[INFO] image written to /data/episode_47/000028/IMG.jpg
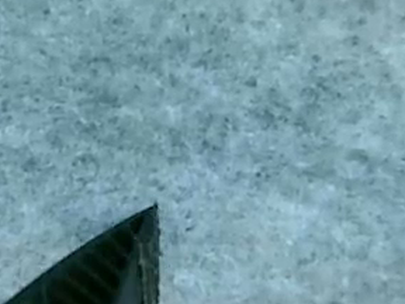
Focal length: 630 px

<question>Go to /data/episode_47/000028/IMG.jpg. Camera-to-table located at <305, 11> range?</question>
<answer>10.9 cm</answer>
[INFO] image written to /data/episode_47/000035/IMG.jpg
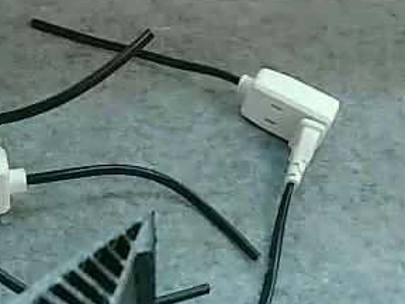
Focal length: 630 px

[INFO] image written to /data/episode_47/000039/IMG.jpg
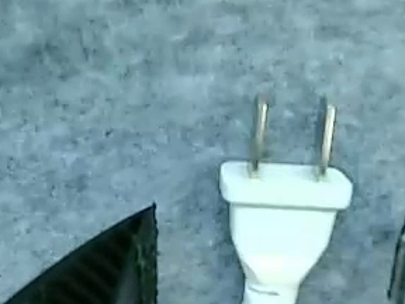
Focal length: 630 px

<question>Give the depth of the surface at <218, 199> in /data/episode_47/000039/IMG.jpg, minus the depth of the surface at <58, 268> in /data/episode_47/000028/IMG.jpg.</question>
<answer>2.4 cm</answer>
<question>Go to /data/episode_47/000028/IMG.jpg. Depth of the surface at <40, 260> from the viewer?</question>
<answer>12.1 cm</answer>
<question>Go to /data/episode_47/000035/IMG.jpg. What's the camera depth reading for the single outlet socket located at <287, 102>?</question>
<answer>34.3 cm</answer>
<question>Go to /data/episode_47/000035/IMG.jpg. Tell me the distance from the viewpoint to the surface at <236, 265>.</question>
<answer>29.3 cm</answer>
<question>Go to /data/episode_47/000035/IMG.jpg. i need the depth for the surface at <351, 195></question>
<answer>34.4 cm</answer>
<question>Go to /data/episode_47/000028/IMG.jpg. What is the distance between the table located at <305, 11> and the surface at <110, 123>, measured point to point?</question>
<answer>4.0 cm</answer>
